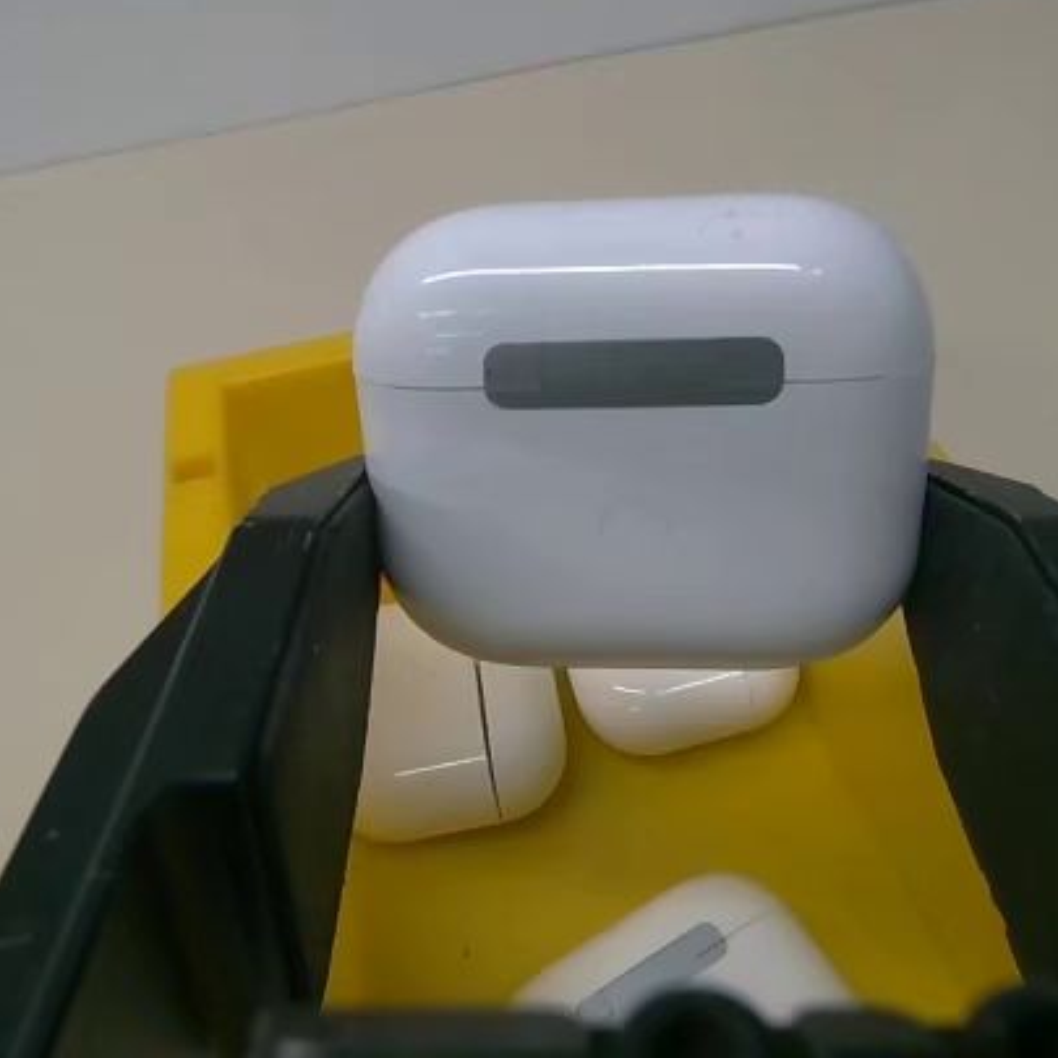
[INFO] estimated width of the case at pixel (649, 411) (centimetres): 4.7
